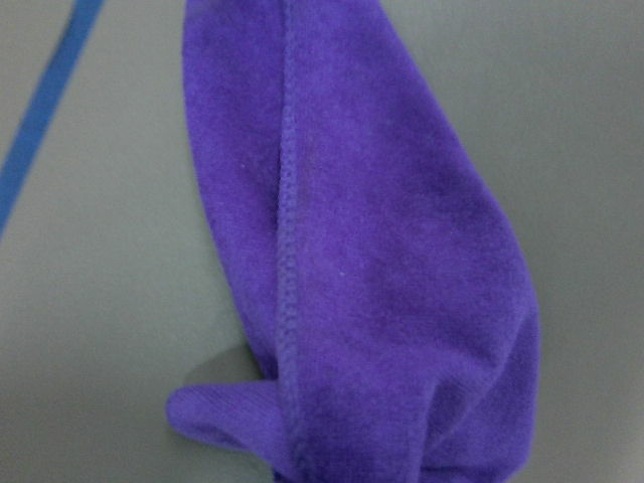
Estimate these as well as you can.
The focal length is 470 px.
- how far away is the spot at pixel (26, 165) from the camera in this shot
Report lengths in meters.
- 0.168 m
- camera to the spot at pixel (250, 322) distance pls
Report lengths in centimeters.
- 16.7 cm
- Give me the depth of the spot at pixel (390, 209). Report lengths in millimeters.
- 172 mm
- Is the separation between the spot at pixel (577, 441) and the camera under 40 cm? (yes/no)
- Yes
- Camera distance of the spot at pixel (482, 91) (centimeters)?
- 16.9 cm
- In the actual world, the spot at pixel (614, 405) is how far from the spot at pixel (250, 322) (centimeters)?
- 14.0 cm
